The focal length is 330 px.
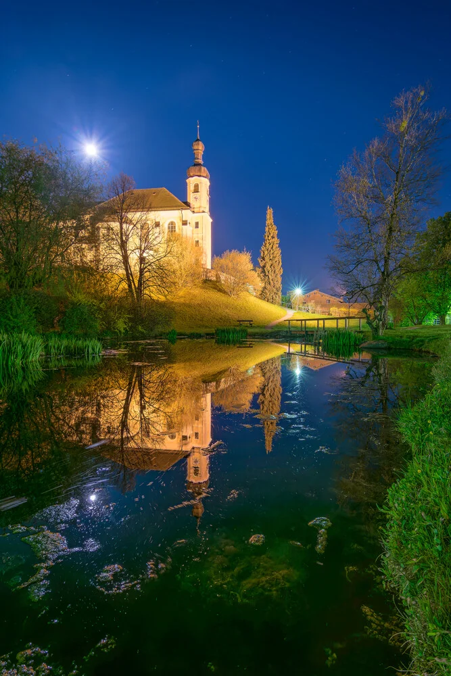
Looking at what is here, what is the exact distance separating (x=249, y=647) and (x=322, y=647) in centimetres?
43

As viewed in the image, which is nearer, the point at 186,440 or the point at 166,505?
the point at 166,505

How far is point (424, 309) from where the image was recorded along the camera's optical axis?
2992 centimetres

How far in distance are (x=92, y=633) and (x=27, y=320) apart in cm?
1298

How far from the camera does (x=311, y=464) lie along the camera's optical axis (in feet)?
14.4

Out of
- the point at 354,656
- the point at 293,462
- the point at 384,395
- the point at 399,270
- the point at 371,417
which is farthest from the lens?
the point at 399,270

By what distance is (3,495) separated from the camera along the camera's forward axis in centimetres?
356

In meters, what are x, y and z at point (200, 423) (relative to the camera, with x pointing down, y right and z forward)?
(1.54, -0.45, 6.00)

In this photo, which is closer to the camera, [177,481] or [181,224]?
[177,481]

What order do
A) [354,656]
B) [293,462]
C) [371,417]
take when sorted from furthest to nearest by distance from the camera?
[371,417] > [293,462] > [354,656]

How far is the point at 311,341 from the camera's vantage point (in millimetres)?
27859

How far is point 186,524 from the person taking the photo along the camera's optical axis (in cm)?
301

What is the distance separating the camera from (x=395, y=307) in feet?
127

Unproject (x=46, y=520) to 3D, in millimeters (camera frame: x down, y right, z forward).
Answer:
(1700, -1665, 3113)

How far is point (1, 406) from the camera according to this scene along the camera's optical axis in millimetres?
6902

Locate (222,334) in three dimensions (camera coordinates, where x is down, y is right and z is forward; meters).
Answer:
(-0.33, -0.30, 29.75)

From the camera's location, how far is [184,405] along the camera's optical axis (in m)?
7.12

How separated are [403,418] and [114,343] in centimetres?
2055

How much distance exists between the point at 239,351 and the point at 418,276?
14.2 m

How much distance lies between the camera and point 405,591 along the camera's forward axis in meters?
2.10

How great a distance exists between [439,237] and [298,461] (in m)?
27.7

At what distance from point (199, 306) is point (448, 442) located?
133 feet
